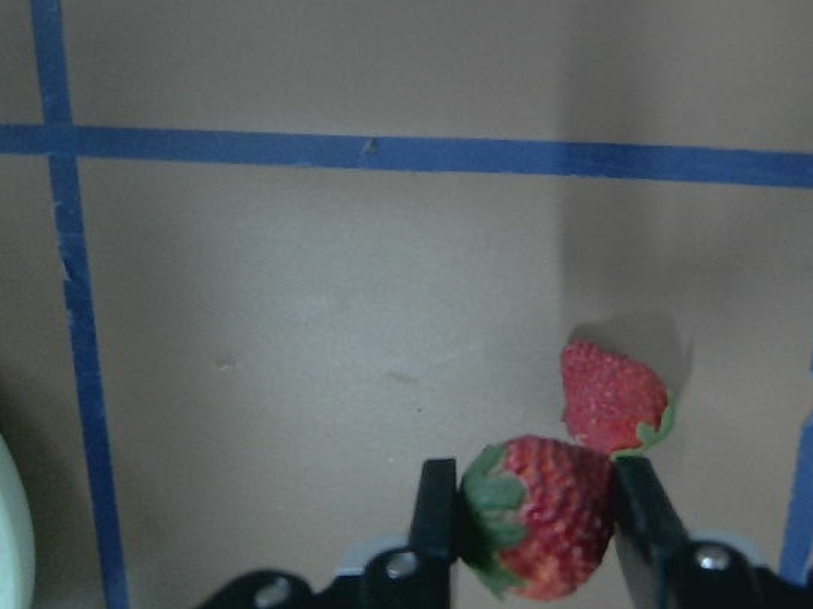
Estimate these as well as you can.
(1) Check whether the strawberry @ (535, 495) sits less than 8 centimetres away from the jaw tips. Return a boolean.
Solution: True
